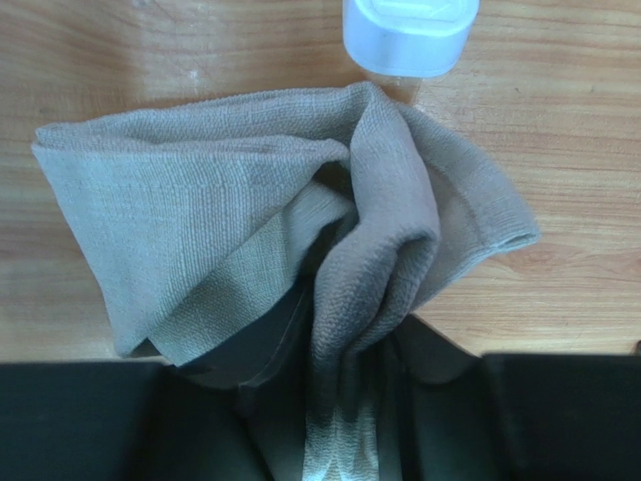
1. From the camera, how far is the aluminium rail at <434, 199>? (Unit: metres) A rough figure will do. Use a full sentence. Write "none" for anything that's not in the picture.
none
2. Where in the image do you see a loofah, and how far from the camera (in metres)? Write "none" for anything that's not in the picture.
none
